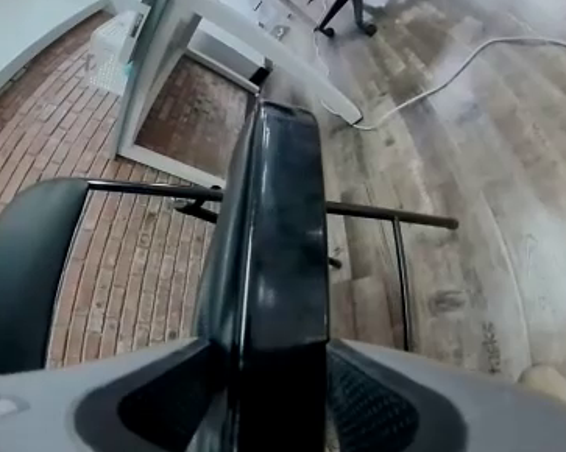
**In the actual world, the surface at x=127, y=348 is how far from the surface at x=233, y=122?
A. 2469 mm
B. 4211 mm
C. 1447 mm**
C

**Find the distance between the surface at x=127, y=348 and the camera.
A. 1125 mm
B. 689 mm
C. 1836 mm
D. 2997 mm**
B

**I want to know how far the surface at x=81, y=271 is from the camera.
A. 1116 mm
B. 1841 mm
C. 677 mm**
C

